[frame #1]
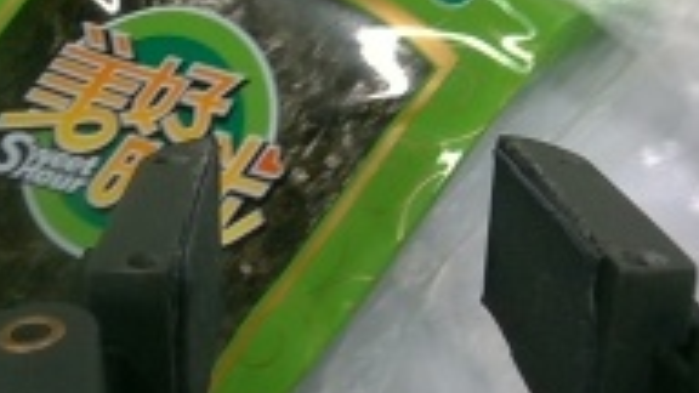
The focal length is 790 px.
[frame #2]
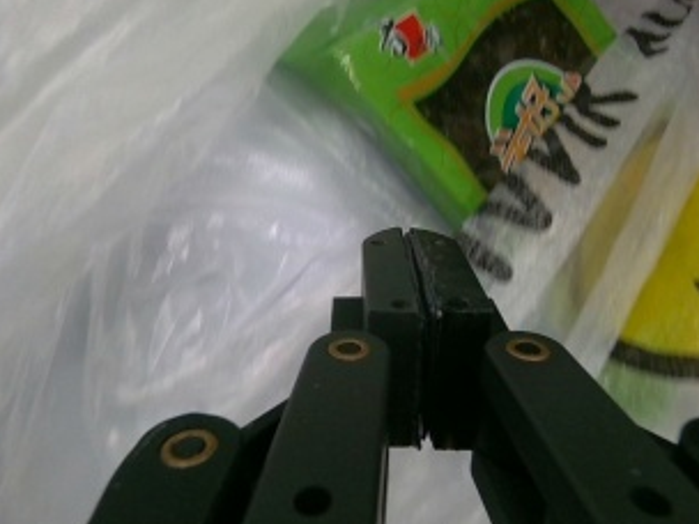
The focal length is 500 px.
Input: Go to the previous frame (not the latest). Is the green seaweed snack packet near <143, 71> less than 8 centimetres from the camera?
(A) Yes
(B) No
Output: (B)
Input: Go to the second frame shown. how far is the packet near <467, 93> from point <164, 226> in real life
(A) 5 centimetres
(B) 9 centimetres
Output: (B)
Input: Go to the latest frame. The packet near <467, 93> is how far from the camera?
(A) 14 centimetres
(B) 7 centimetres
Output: (A)
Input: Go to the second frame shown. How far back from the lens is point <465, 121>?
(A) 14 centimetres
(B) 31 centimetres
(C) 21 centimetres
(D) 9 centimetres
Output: (A)
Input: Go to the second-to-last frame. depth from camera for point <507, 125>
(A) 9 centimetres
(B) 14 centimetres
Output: (B)
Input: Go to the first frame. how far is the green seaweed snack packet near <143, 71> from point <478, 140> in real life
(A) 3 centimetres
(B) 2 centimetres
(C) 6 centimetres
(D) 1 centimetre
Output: (C)
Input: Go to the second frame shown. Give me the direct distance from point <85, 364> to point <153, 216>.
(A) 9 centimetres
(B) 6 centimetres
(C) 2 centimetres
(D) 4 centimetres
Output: (D)
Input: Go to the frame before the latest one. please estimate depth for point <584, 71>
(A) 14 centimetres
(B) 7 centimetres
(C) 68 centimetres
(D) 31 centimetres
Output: (A)
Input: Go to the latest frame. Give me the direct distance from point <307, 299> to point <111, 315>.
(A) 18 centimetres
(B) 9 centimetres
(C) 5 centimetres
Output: (C)
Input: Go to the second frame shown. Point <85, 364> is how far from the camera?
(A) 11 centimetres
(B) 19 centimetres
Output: (A)
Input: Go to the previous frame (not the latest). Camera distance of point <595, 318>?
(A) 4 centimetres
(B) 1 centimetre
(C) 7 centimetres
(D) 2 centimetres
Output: (C)
